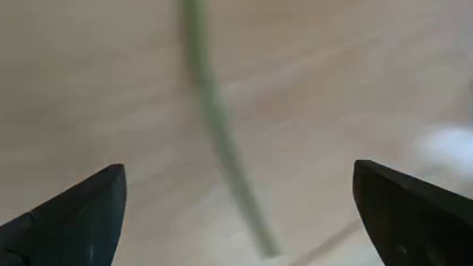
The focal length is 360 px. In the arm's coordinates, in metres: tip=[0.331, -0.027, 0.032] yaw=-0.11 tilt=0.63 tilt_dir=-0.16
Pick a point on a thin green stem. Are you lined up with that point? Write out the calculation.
Thin green stem: at (212, 106)
Spot straight below the gripper: (175, 132)
Error right in the picture ≈ 0.017 m
Error up in the picture ≈ 0.007 m
Picture right, in the arm's axes = (cos(yaw), sin(yaw)) = (cos(-0.11), sin(-0.11)) = (0.994, -0.110)
Picture up, in the arm's axes = (-sin(yaw), cos(yaw)) = (0.110, 0.994)
Move = error right × picture right + error up × picture up = 0.017 × (0.994, -0.110) + 0.007 × (0.110, 0.994) = (0.018, 0.005) m
Target = tip + move = (0.331, -0.027) + (0.018, 0.005) = (0.349, -0.022) m
Distance to move = √(0.018² + 0.005²) = 0.019 m
Lined up (within 0.02 m)? 0.019 < 0.02, so yes
